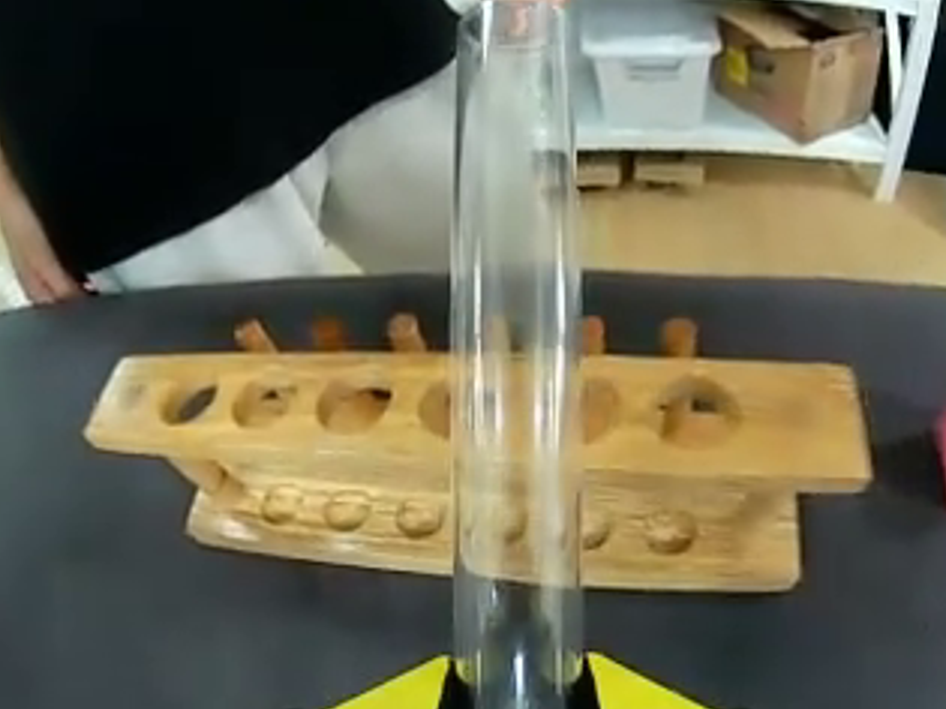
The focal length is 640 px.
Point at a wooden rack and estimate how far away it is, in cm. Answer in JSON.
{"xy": [773, 434], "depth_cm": 14.8}
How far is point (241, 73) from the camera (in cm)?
32.2
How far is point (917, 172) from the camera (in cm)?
145.5
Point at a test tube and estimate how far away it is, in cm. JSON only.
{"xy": [518, 334], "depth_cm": 10.2}
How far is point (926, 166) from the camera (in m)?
1.420
